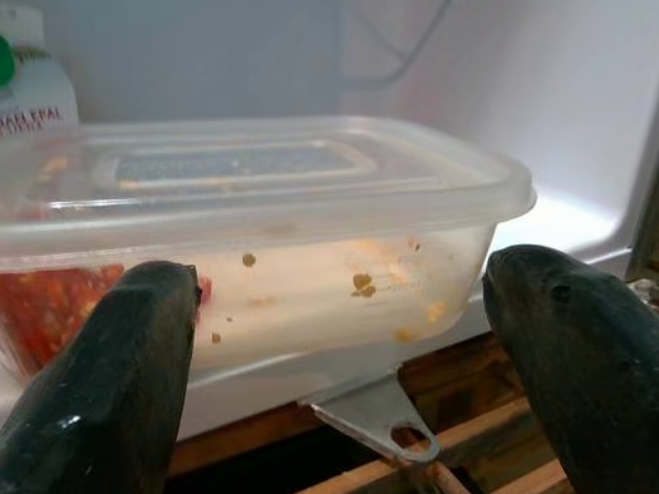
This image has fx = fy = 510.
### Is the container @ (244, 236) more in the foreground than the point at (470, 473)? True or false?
true

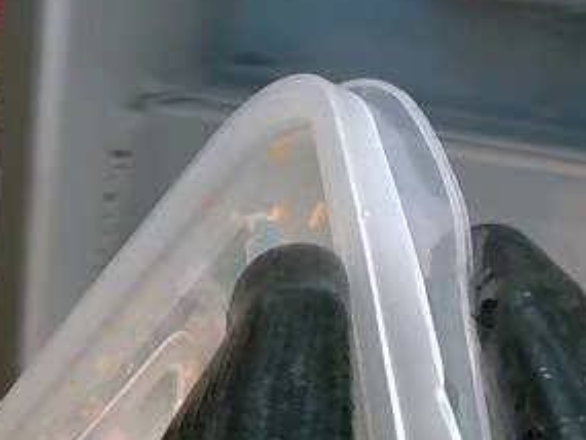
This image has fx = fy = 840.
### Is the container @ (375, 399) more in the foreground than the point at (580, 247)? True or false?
true

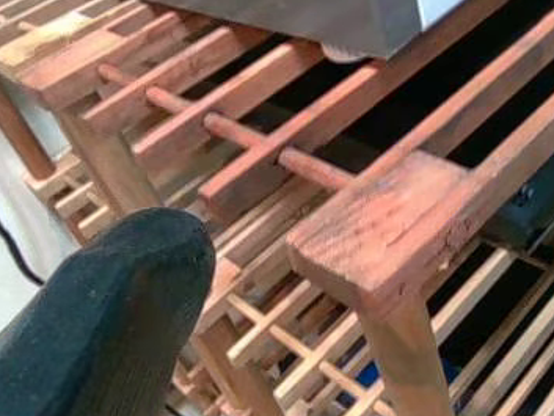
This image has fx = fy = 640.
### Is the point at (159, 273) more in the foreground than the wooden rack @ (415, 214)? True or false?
true

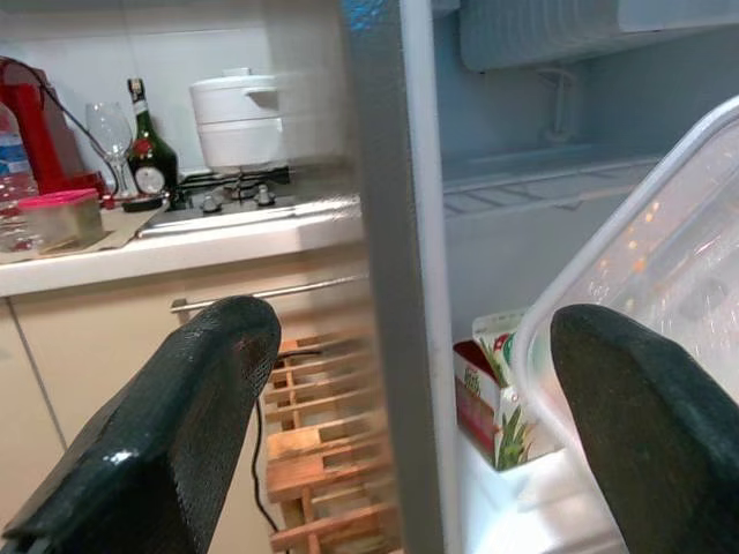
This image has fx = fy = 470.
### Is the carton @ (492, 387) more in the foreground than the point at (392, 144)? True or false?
false

